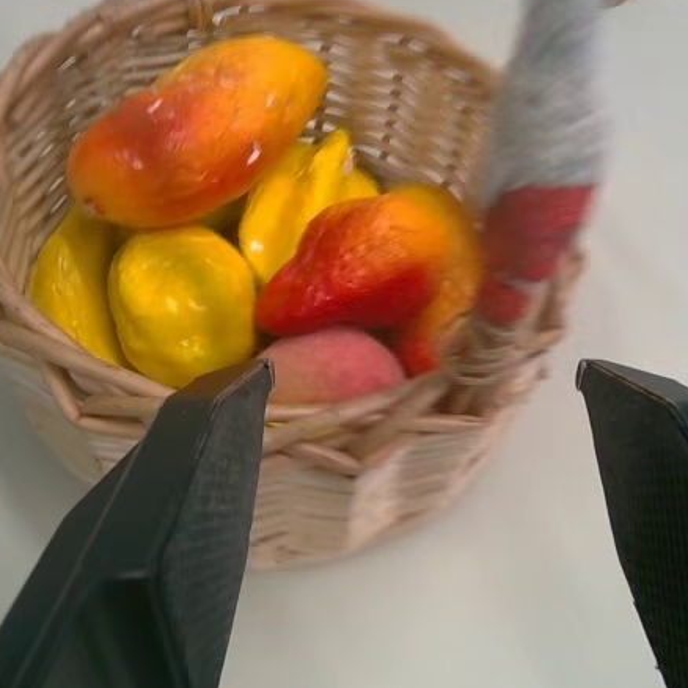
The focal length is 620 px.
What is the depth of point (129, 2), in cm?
22.7
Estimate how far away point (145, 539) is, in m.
0.06
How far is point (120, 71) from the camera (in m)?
0.23
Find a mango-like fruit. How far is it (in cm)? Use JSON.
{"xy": [193, 128], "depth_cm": 20.4}
